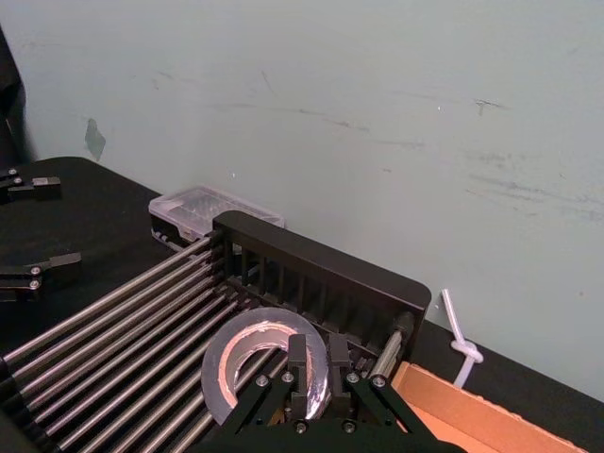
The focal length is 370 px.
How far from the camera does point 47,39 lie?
641mm

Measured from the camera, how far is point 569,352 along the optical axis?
32.9 cm

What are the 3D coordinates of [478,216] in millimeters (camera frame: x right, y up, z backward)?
(154, 14, -328)

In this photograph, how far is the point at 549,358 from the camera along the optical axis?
0.34 meters

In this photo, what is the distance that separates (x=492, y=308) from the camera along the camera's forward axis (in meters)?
0.35

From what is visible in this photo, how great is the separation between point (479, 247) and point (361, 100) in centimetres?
17.5

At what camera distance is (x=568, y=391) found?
0.33 meters

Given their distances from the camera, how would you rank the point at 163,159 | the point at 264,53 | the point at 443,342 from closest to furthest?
the point at 443,342 < the point at 264,53 < the point at 163,159

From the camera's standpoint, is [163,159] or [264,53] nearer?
[264,53]

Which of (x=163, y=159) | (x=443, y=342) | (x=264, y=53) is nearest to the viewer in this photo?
(x=443, y=342)

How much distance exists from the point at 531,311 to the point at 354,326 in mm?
162

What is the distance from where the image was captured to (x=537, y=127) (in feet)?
0.91

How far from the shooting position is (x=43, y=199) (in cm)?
29.3

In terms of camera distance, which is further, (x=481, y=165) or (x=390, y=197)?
(x=390, y=197)

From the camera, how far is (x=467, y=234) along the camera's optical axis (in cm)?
34.0

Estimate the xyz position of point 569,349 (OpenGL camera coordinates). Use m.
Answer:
(0.236, -0.105, -0.328)

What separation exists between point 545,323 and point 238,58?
16.18 inches

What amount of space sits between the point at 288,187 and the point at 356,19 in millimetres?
191

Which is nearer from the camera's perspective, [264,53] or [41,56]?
[264,53]

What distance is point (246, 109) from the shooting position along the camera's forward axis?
43.6cm

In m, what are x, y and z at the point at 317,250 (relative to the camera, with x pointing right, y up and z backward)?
(0.012, -0.017, -0.334)

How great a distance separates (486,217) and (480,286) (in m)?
0.07

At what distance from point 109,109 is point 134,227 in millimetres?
239
